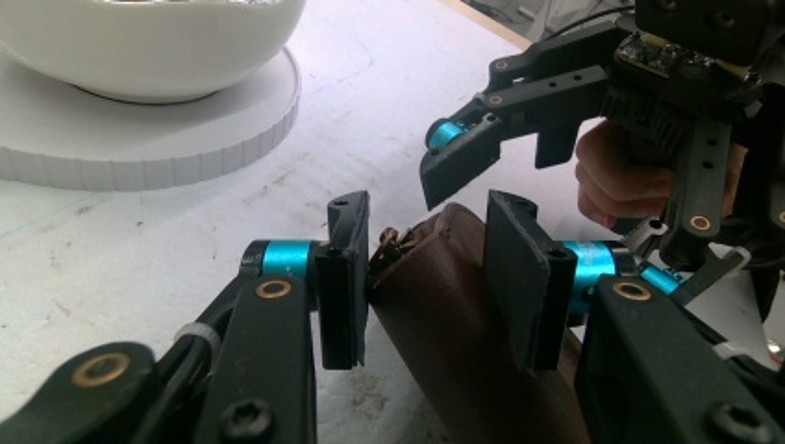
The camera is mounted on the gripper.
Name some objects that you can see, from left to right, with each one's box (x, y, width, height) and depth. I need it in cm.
- white bowl: [0, 0, 305, 104]; 13.2 cm
- white round turntable: [0, 48, 300, 143]; 14.7 cm

